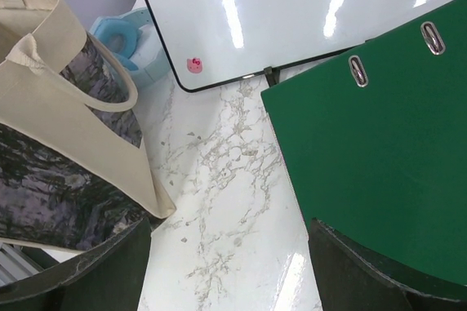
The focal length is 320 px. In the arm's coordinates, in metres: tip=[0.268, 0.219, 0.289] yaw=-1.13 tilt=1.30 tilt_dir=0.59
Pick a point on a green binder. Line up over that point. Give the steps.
Green binder: pixel (387, 139)
Where the gripper would land: (340, 280)
Error right in the image ≈ 0.079 m
Error up in the image ≈ 0.142 m
Image right, in the arm's axes = (cos(yaw), sin(yaw)) = (cos(-1.13), sin(-1.13)) = (0.427, -0.904)
Image up, in the arm's axes = (-sin(yaw), cos(yaw)) = (0.904, 0.427)
Move = error right * image right + error up * image up = 0.079 * (0.427, -0.904) + 0.142 * (0.904, 0.427) = (0.162, -0.011) m
Goal = tip + move = (0.268, 0.219) + (0.162, -0.011) = (0.430, 0.208) m
Distance to move = sqrt(0.162^2 + (-0.011)^2) = 0.162 m
Lined up to begin with (within 0.02 m)? 0.162 >= 0.02, so no
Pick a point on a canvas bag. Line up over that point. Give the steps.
Canvas bag: pixel (63, 178)
Where the gripper would land: (340, 280)
Error right in the image ≈ -0.316 m
Error up in the image ≈ 0.136 m
Image right, in the arm's axes = (cos(yaw), sin(yaw)) = (cos(-1.13), sin(-1.13)) = (0.427, -0.904)
Image up, in the arm's axes = (-sin(yaw), cos(yaw)) = (0.904, 0.427)
Move = error right * image right + error up * image up = -0.316 * (0.427, -0.904) + 0.136 * (0.904, 0.427) = (-0.012, 0.344) m
Goal = tip + move = (0.268, 0.219) + (-0.012, 0.344) = (0.256, 0.563) m
Distance to move = sqrt((-0.012)^2 + 0.344^2) = 0.344 m
Lined up to begin with (within 0.02 m)? 0.344 >= 0.02, so no
